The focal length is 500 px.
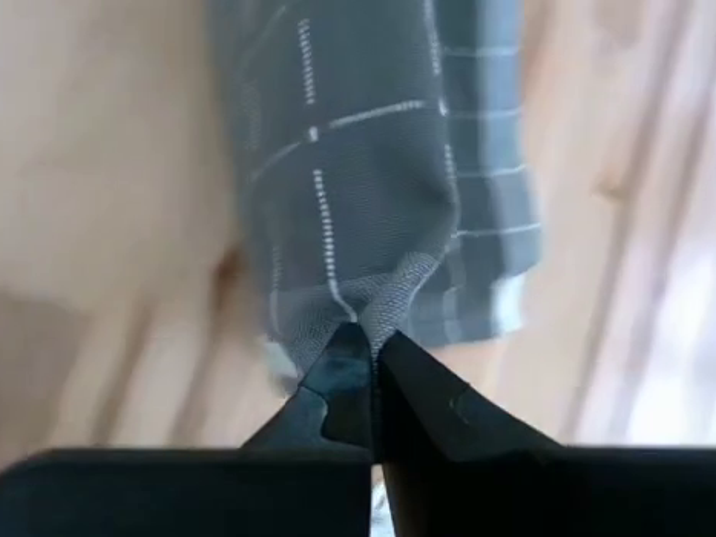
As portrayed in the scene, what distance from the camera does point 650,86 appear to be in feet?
1.174

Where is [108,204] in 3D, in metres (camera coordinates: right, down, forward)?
(-0.112, -0.028, 0.214)

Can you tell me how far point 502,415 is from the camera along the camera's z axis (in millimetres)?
69

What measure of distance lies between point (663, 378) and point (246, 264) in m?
0.317

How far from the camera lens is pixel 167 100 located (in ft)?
0.734

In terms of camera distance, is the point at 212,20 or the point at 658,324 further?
the point at 658,324

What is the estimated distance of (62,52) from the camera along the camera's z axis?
0.204 metres

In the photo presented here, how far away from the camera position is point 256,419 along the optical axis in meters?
0.248

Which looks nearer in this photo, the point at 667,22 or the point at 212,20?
the point at 212,20

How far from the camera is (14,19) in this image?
0.196 meters

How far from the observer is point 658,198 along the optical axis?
365mm

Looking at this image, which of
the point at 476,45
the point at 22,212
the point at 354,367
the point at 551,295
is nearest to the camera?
the point at 354,367

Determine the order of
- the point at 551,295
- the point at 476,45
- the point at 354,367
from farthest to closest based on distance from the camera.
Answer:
the point at 551,295 → the point at 476,45 → the point at 354,367

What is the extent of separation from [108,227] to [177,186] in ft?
0.118

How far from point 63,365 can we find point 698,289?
422mm

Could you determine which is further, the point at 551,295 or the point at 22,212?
the point at 551,295

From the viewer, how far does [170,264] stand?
0.227 metres

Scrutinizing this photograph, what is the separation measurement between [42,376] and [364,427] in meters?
0.199

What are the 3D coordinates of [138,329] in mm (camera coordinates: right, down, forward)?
(-101, 28, 222)

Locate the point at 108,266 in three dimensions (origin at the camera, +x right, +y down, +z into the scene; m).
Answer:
(-0.112, -0.001, 0.215)

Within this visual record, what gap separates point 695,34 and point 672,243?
0.151 metres

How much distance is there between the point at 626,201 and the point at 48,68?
1.152 feet

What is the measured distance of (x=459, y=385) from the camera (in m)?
0.078
